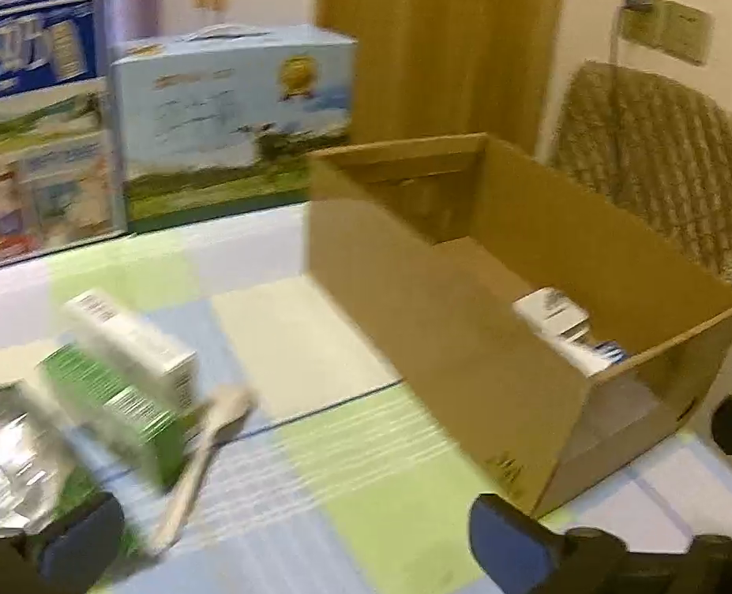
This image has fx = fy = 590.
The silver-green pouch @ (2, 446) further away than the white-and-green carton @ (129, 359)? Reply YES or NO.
NO
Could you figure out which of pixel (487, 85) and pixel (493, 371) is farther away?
pixel (487, 85)
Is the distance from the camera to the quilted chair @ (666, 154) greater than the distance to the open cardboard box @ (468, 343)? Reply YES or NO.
YES
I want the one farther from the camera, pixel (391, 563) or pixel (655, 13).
pixel (655, 13)
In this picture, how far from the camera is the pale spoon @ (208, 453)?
approx. 38.6 centimetres
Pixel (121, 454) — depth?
approx. 35.6 centimetres
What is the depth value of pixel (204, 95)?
approx. 57.7 centimetres
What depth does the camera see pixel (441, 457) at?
approx. 40.6 centimetres
